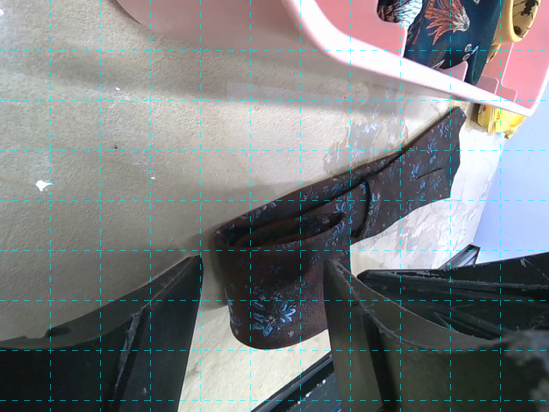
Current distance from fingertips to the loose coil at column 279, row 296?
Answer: 0.6 inches
